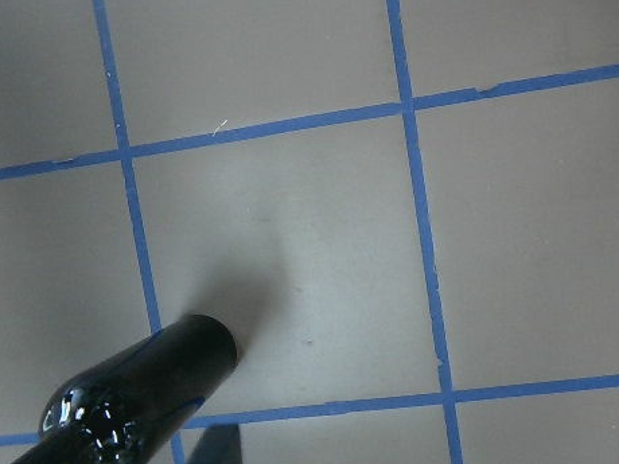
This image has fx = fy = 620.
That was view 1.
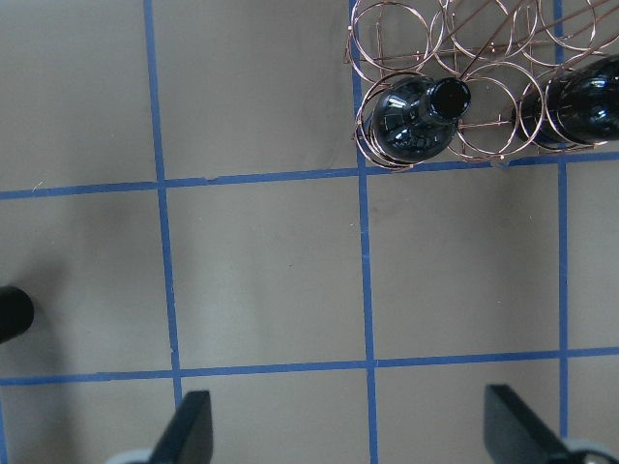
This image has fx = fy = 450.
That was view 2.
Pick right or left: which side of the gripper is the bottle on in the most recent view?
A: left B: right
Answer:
B
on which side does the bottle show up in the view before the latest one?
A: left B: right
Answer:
A
